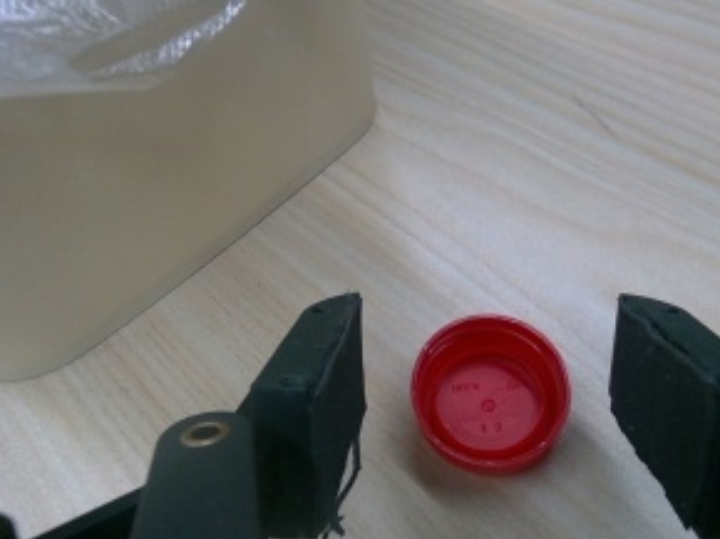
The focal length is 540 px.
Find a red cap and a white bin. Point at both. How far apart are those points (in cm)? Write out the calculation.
Red cap: at (490, 383), depth ≈ 12.1 cm
White bin: at (88, 192), depth ≈ 10.8 cm
Offset across the image ≈ 9.1 cm
Depth offset = 12.1 − 10.8 = 1.3 cm
Total distance = √(offset across the image² + depth offset²) = √(9.1² + 1.3²) = 9.2 cm
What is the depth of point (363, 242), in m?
0.148
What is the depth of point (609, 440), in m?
0.115
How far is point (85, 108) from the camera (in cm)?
9.7
